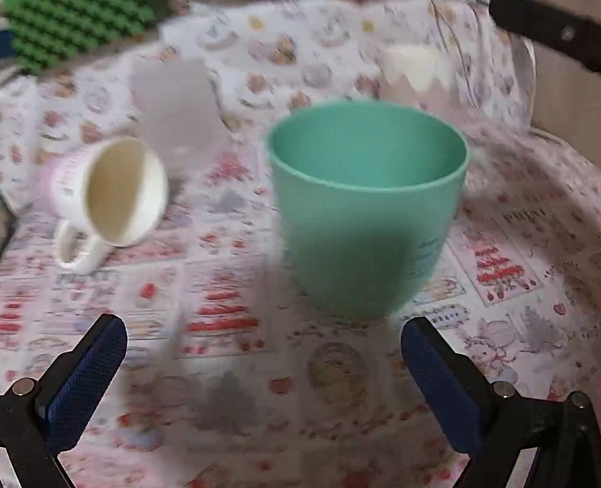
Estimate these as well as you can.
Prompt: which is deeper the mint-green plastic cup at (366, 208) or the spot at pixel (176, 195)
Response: The spot at pixel (176, 195)

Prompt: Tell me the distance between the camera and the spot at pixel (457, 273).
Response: About 190 millimetres

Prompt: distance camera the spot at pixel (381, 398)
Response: About 138 millimetres

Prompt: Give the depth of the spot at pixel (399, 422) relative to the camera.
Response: About 128 millimetres

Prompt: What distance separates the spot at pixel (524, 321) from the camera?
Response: About 158 millimetres

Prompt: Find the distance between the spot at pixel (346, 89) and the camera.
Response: About 372 millimetres

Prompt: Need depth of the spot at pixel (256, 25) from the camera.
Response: About 296 millimetres

